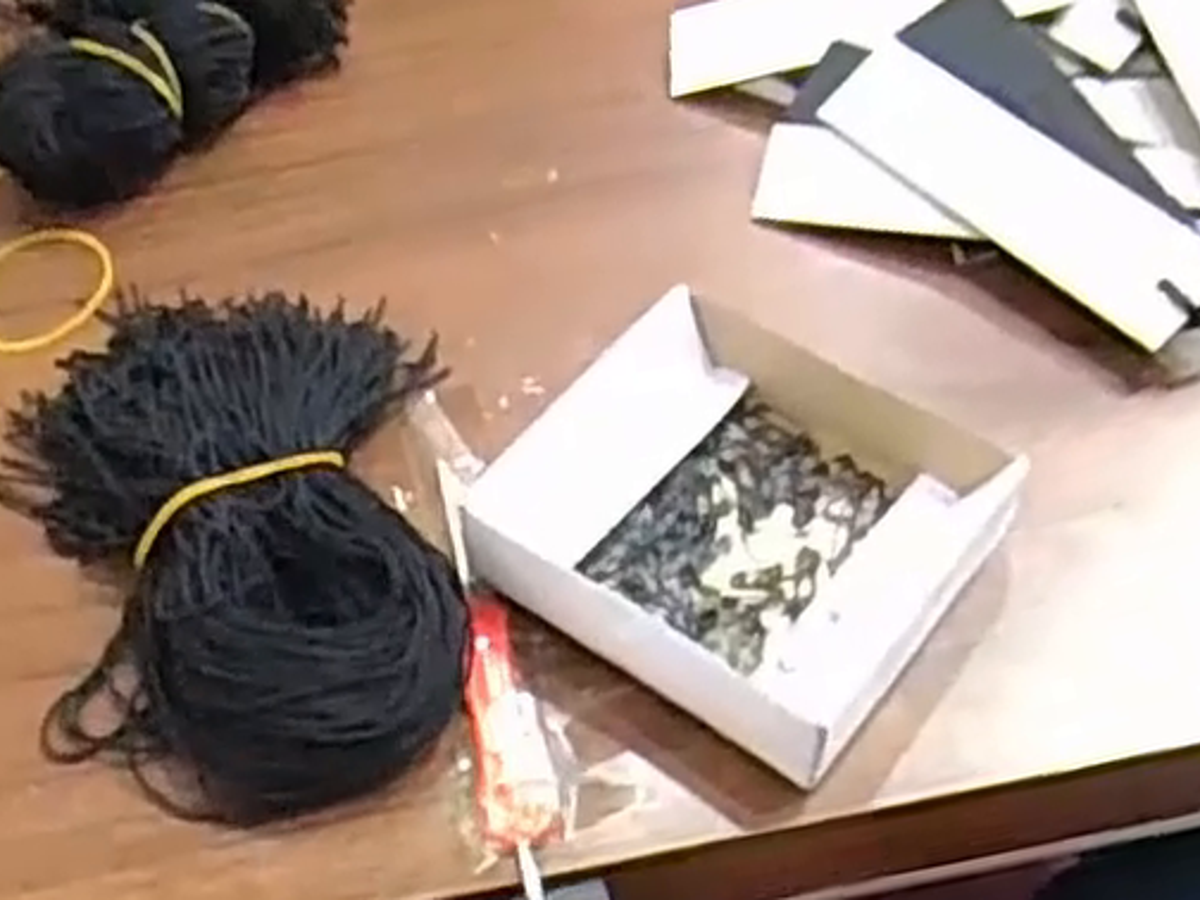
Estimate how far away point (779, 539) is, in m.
0.39
